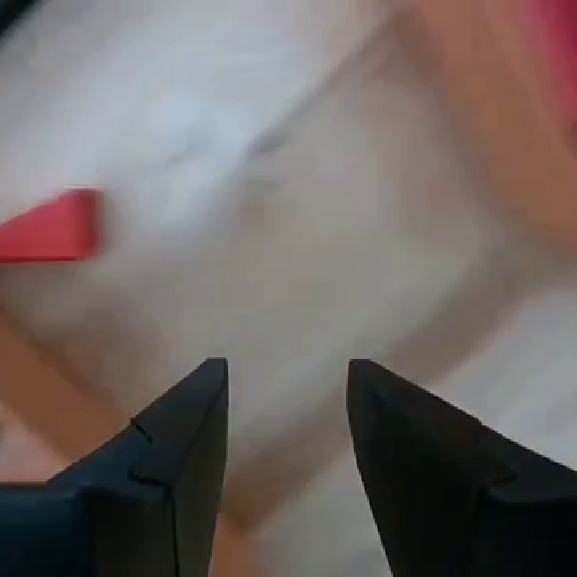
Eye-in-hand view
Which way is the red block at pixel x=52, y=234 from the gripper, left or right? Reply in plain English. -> Relative to my fingers, the red block at pixel x=52, y=234 is on my left.
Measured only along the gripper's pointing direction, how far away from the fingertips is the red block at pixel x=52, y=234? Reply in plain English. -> Measured along the approach axis, the fingertips are short of the red block at pixel x=52, y=234 by 8.5 cm.
